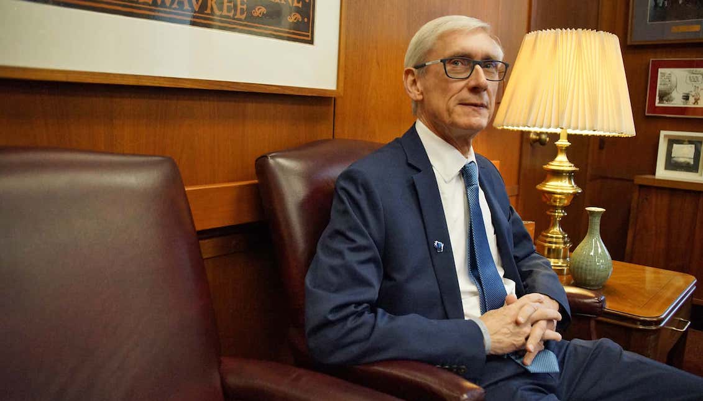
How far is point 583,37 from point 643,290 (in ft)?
3.19

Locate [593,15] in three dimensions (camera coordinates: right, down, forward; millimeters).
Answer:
(1819, -1390, 4332)

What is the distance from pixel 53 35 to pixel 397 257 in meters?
0.90

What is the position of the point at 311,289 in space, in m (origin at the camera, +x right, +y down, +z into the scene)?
(-0.09, 0.20, 1.30)

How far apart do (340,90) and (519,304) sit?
0.89m

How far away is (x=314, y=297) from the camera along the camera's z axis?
1.29 meters

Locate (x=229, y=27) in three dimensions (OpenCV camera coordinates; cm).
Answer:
(-32, -46, 153)

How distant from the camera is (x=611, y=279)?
2.31 meters

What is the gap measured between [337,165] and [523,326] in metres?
0.64

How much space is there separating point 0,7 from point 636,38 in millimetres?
4186

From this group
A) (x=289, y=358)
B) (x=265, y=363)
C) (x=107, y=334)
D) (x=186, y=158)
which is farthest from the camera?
(x=289, y=358)

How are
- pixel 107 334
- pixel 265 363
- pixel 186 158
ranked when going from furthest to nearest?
pixel 186 158 → pixel 265 363 → pixel 107 334

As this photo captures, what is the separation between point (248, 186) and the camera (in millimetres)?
1618

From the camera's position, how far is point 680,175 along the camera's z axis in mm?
3922

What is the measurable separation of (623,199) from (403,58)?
2919 mm

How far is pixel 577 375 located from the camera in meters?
1.56

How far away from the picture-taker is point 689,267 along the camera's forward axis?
3.72m

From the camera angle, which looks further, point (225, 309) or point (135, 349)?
point (225, 309)

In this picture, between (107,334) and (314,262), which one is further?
(314,262)

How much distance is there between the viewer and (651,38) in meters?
4.11

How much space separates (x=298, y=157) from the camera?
1.52 m

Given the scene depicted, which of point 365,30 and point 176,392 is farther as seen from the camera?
point 365,30

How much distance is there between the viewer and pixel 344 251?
1.31m
